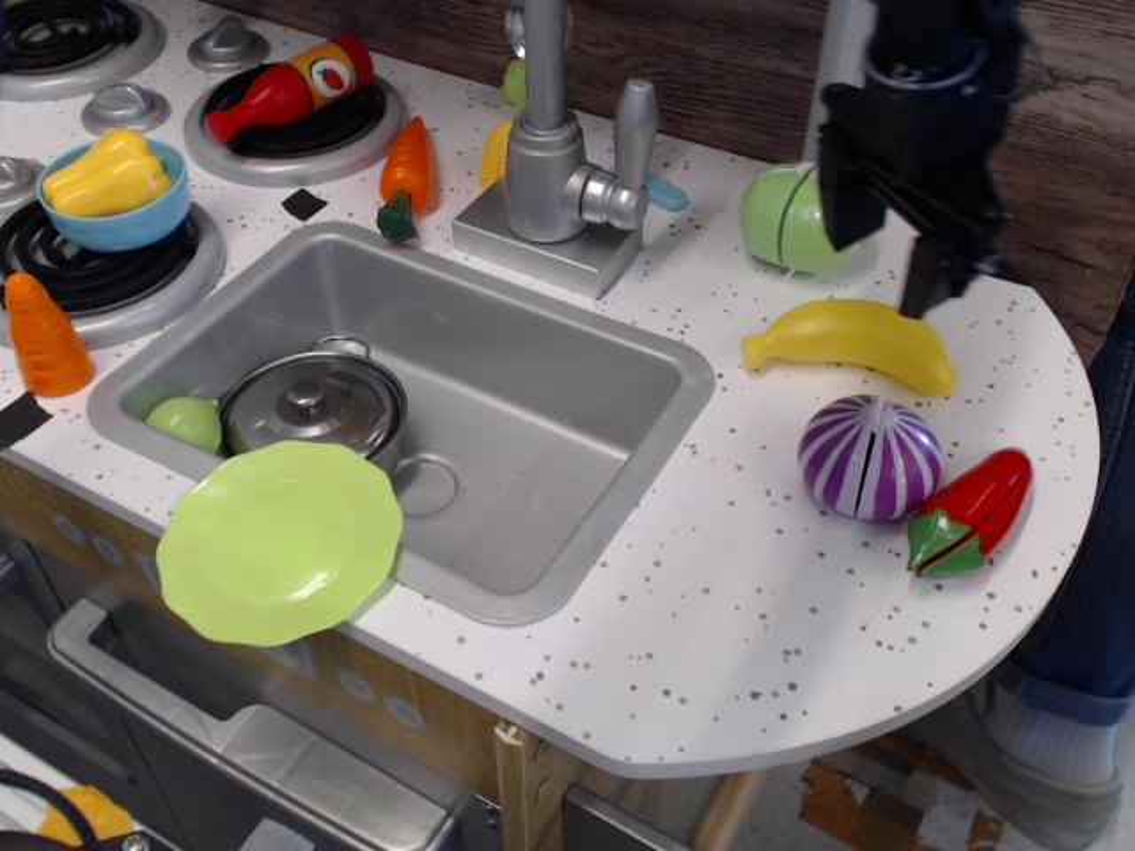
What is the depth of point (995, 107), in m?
0.397
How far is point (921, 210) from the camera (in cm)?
42.0
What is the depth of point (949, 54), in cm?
36.1
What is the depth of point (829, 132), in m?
0.453
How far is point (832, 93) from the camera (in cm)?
44.0
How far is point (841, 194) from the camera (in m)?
0.455
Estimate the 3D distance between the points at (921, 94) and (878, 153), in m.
0.045
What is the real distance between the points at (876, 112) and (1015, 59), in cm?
4.9
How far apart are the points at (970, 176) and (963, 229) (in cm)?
2.0
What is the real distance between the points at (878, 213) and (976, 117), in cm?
8.4
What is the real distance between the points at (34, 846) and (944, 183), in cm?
35.9
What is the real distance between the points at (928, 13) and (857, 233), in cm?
13.6
